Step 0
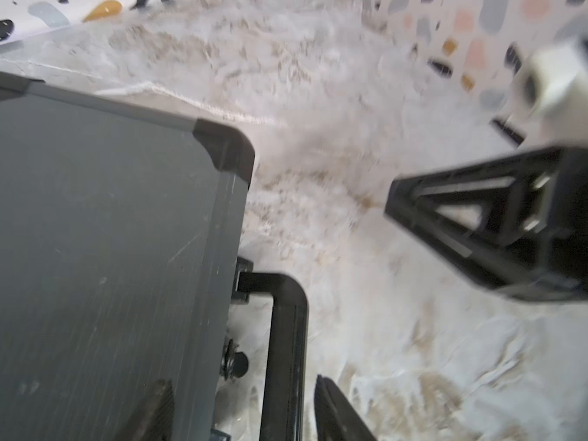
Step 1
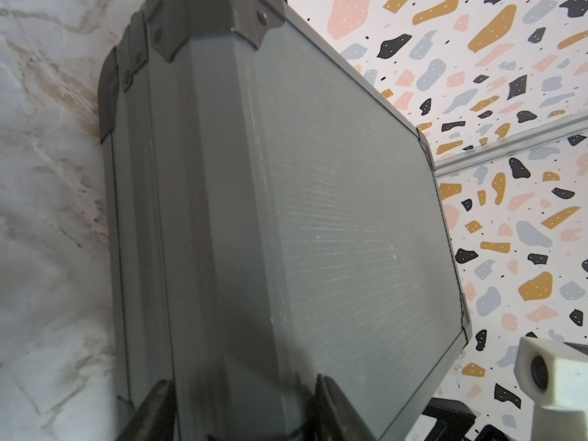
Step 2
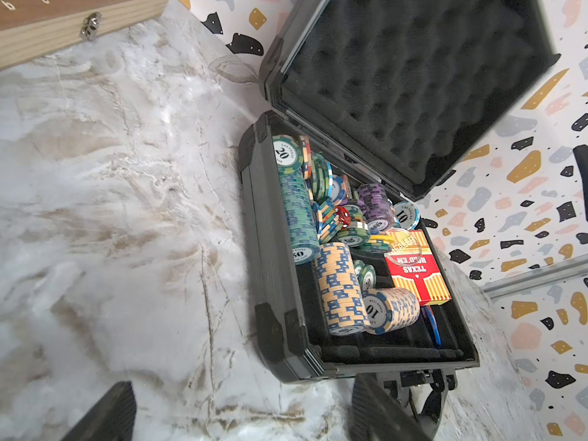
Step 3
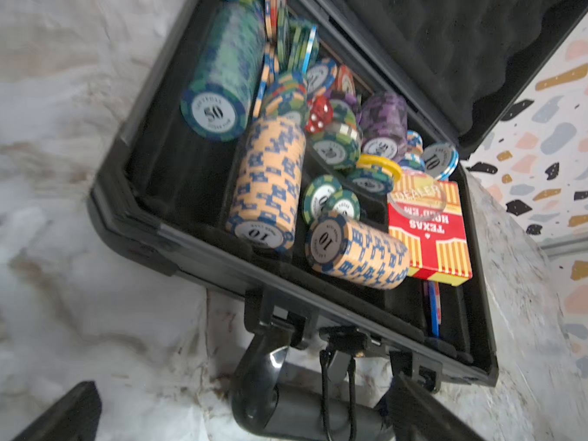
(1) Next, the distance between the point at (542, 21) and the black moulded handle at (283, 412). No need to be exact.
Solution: 433 mm
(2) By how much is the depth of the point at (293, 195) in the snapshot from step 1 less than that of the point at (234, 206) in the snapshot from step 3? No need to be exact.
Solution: 46 mm
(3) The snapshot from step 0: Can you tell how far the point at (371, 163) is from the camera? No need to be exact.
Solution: 393 mm
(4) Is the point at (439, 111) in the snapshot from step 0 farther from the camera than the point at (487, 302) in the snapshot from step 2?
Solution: nope
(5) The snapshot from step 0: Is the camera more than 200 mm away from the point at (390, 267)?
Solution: yep
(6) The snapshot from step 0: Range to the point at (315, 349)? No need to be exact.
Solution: 277 mm
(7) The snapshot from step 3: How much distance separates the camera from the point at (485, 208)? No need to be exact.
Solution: 540 mm
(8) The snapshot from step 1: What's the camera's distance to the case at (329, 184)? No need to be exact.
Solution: 135 mm
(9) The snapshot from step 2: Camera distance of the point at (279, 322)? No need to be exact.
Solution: 190 mm
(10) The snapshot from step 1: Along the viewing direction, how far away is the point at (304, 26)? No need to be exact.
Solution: 147 mm
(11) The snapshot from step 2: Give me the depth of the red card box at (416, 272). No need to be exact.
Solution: 382 mm
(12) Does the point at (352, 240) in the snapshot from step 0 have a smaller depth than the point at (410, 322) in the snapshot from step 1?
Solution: nope
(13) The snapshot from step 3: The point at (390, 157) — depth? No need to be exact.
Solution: 262 mm
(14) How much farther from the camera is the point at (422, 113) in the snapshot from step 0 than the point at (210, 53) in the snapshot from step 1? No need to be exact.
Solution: 370 mm
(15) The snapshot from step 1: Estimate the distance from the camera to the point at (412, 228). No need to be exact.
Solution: 221 mm
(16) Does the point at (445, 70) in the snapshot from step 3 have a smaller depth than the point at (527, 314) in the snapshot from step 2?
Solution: yep
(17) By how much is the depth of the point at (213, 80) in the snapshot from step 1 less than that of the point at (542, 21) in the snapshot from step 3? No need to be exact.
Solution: 260 mm
